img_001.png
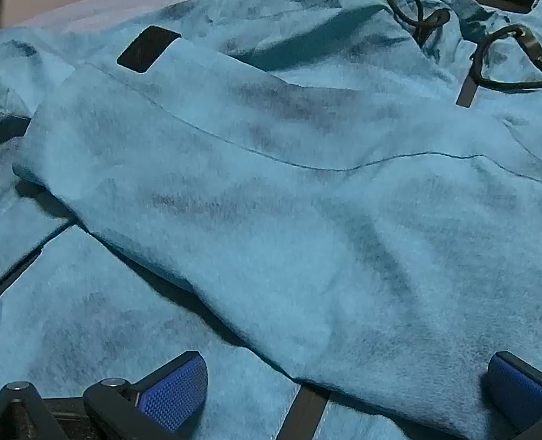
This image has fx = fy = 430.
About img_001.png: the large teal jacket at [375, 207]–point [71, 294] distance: 14.2 centimetres
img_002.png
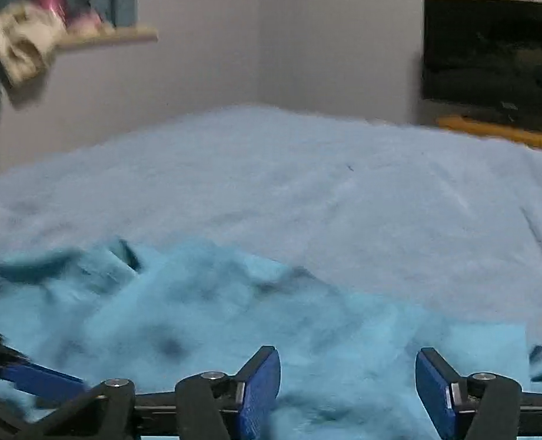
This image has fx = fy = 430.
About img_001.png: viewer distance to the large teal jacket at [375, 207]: 19.0 centimetres
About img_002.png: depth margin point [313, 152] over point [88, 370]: 55.2 centimetres
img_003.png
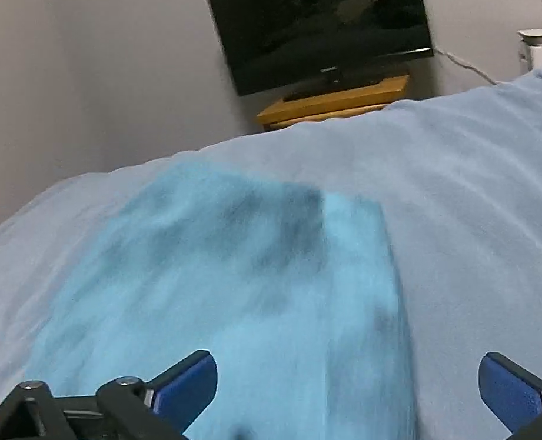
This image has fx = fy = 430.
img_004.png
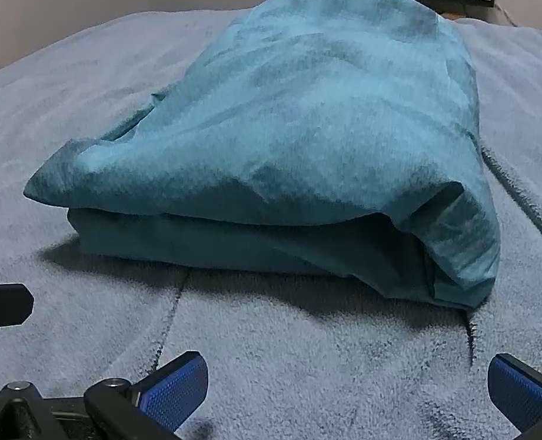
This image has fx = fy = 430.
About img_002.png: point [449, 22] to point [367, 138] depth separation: 72.6 centimetres
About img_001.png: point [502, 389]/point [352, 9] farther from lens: point [352, 9]
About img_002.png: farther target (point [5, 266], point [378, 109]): point [378, 109]
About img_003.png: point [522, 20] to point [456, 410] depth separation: 115.0 centimetres
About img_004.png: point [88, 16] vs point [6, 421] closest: point [6, 421]
